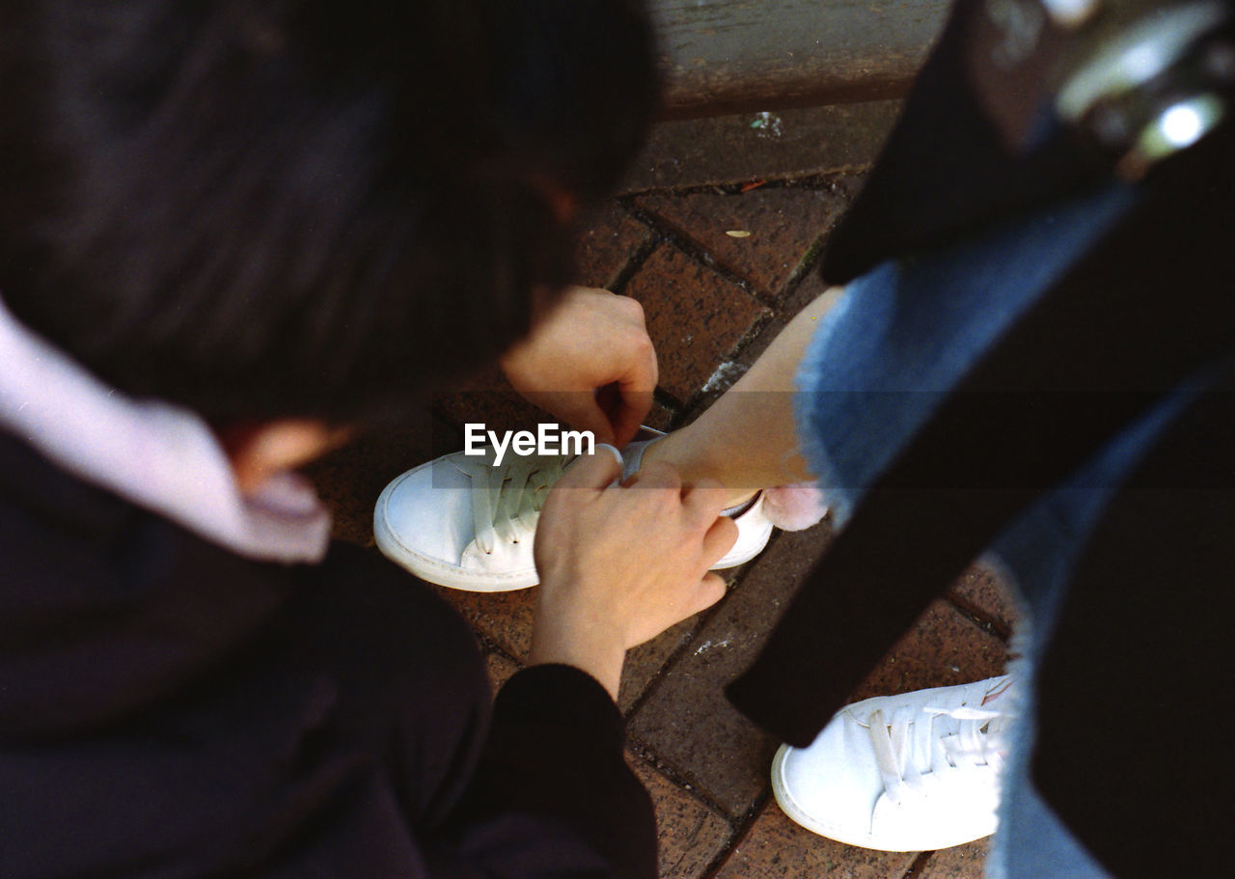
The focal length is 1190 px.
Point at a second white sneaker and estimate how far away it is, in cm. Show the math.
Position in the image: (903, 768)
Edges: (780, 805), (1004, 738)
Size in the image = sqrt((1004 - 780)**2 + (805 - 738)**2) = 234 px
Physical size ~ 14.5 cm
Distance from the camera = focal length * physical size / size in the image = 1190 * 14.5 / 234 = 73.7 cm
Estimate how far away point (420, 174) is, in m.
0.374
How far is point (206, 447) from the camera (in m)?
0.393
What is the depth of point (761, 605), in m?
0.771
